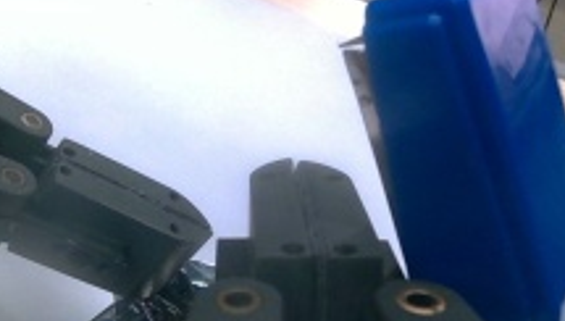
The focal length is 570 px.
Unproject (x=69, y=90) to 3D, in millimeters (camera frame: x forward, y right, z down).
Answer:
(252, -96, -31)

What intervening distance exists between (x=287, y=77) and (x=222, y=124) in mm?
54

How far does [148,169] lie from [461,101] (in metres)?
0.16

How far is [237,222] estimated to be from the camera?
20.5 cm

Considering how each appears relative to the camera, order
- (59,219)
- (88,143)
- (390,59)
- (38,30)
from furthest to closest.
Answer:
(38,30) → (88,143) → (59,219) → (390,59)

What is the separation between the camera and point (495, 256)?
0.07 meters

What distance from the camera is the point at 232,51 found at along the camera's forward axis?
0.981 feet

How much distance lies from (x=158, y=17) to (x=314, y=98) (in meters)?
0.11

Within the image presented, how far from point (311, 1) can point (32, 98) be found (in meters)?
0.23

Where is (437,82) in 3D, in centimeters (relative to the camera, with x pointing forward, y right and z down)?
(7.4, 1.9, -1.0)

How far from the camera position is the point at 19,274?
172mm

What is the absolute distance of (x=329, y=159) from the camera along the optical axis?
240 millimetres

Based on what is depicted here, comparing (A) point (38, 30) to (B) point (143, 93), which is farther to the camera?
(A) point (38, 30)

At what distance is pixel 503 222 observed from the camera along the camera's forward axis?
0.07m

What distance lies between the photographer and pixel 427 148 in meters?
0.07

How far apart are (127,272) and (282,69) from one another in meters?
0.18

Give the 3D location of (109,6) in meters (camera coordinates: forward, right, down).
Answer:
(0.322, -0.099, -0.088)

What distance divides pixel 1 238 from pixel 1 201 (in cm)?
1.1

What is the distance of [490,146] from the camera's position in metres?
0.07

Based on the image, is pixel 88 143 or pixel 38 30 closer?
pixel 88 143

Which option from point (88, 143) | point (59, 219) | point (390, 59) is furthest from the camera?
point (88, 143)

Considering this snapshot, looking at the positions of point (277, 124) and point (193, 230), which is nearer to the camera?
point (193, 230)

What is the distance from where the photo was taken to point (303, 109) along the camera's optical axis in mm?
266
